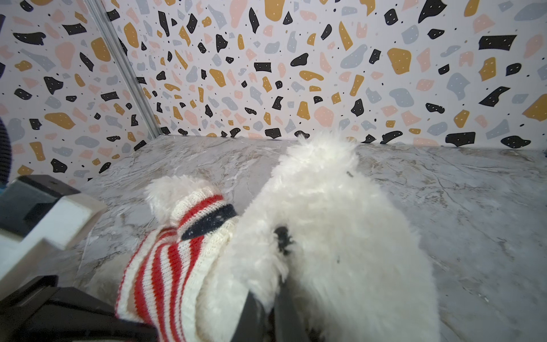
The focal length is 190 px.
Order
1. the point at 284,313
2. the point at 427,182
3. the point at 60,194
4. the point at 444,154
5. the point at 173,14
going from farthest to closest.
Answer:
the point at 173,14 > the point at 444,154 > the point at 427,182 > the point at 60,194 > the point at 284,313

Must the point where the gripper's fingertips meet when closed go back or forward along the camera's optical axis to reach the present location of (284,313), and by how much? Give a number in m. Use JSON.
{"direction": "back", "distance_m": 0.028}

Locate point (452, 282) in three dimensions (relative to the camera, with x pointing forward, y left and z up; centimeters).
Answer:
(24.2, -23.2, -13.4)

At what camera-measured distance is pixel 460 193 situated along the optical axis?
0.349m

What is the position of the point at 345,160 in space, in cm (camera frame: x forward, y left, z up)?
(11.8, -4.7, 0.5)

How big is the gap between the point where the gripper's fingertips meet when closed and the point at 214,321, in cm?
3.8

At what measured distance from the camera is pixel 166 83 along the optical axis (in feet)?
2.280

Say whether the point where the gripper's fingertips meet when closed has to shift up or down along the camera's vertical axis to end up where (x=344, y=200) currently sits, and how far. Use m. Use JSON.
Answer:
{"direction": "up", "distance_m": 0.035}

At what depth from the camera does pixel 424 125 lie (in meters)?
0.490

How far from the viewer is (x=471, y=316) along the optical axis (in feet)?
0.705

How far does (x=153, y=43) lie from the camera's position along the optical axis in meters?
0.629

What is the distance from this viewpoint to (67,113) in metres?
0.581

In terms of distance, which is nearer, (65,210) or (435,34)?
(65,210)

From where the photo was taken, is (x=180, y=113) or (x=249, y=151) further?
(x=180, y=113)

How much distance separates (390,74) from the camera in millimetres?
462

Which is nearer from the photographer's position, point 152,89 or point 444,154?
point 444,154

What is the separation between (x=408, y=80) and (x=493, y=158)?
0.761ft

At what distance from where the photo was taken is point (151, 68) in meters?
0.682

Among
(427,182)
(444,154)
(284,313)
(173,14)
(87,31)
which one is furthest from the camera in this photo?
(87,31)

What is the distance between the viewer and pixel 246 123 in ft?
2.209

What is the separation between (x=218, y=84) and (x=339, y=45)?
37.4 centimetres

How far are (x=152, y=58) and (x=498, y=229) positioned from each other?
93.9cm

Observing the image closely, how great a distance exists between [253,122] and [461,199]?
545 millimetres

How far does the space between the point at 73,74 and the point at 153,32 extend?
10.57 inches

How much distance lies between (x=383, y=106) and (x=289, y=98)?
0.826 ft

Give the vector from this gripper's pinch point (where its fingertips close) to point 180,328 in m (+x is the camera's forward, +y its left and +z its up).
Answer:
(0.023, 0.053, -0.041)

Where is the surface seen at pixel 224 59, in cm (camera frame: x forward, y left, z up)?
(58.1, 13.3, 30.8)
